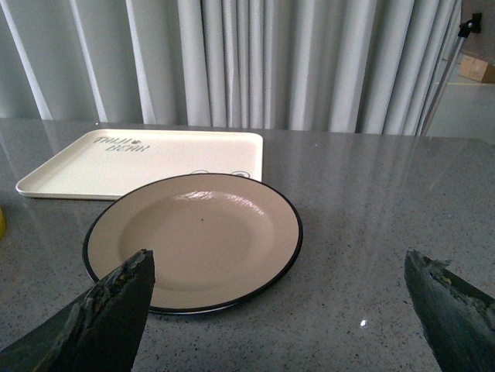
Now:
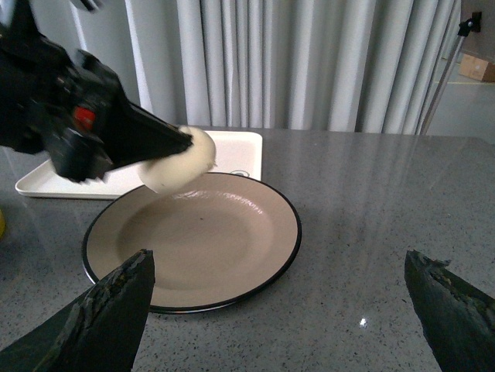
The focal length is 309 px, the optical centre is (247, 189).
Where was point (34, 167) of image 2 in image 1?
[35, 168]
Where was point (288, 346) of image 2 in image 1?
[289, 348]
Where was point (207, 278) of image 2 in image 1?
[208, 279]
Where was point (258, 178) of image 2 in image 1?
[259, 179]
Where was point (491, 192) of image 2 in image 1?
[492, 193]
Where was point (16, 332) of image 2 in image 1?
[17, 333]
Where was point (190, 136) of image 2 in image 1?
moved
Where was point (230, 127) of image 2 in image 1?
[230, 128]
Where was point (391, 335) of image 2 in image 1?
[392, 337]
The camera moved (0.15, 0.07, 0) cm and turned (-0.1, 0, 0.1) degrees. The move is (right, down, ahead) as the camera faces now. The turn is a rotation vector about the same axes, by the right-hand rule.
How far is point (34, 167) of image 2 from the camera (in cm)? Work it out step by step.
In image 1: (35, 168)
Lens distortion: small
With the camera's turn undone = (35, 168) rotated by (0.1, 0, -0.1) degrees = (35, 168)
Disparity in x = 35 - 34 = 1 px, too small to triangulate
Depth: about 54.3 cm
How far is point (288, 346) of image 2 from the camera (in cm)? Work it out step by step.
In image 1: (289, 348)
Lens distortion: small
With the camera's turn undone = (289, 348) rotated by (0.1, 0, -0.1) degrees = (289, 347)
Disparity in x = 289 - 288 = 1 px, too small to triangulate
Depth: about 26.1 cm
